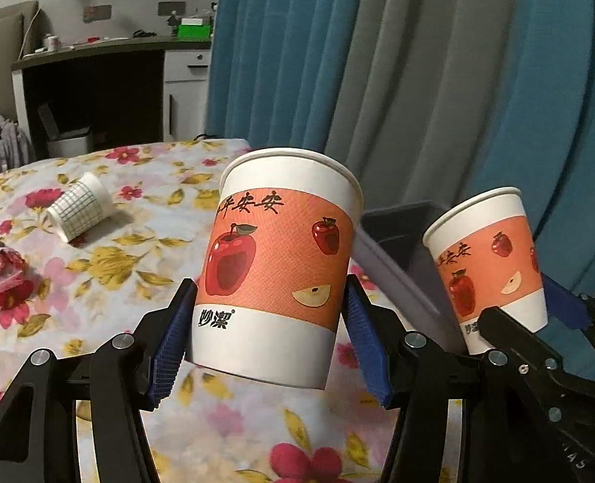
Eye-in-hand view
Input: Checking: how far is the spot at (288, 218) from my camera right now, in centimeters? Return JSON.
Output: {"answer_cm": 10.3}
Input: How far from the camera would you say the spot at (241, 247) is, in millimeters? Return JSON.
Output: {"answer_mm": 100}
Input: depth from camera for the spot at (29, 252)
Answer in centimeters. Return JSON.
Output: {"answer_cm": 26.6}
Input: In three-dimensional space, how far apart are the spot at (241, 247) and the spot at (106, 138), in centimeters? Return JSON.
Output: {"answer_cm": 162.8}
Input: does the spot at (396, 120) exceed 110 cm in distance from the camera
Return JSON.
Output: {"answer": false}
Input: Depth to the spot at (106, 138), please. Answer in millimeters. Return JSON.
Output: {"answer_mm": 1279}
